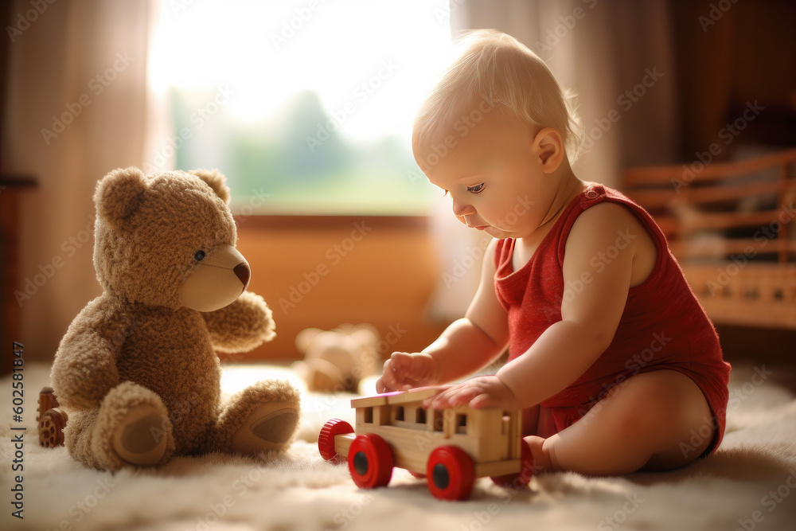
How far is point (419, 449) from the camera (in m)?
0.639
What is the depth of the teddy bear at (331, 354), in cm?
147.1
